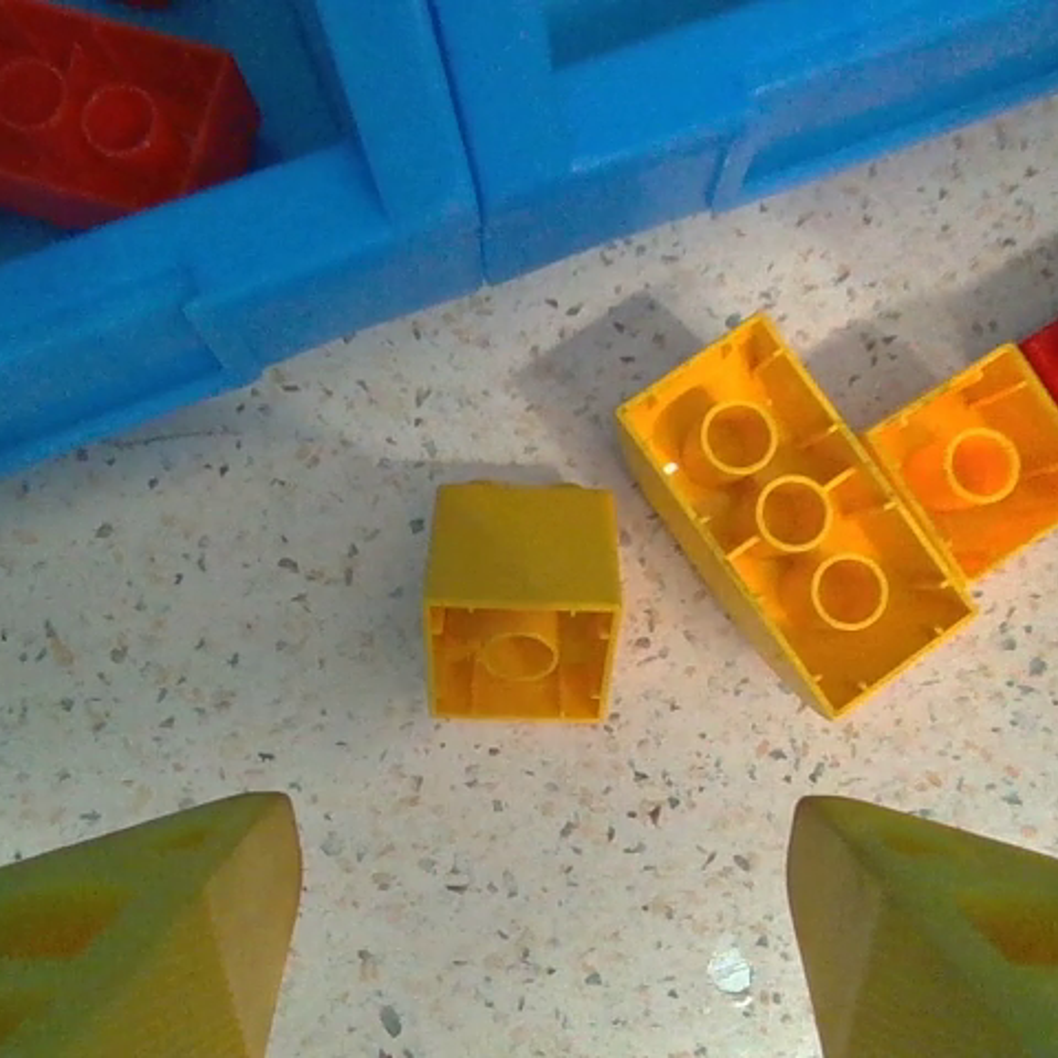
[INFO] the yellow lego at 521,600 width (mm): 31
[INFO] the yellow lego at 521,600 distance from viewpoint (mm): 134
